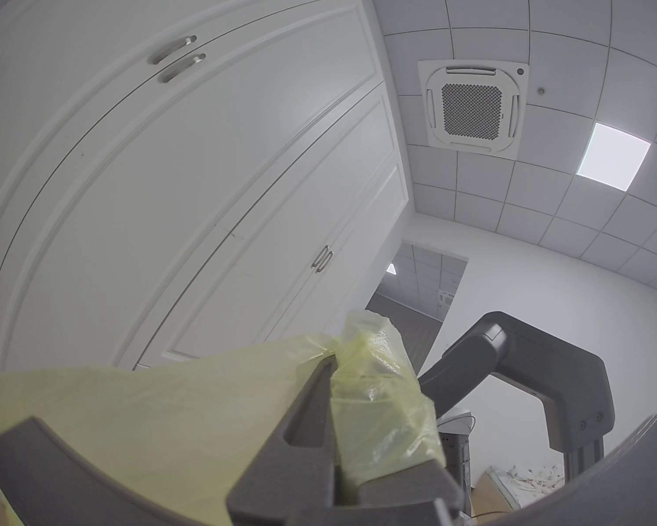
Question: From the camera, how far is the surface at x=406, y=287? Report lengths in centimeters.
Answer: 585.6 cm

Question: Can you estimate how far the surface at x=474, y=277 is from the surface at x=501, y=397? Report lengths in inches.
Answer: 53.5 in

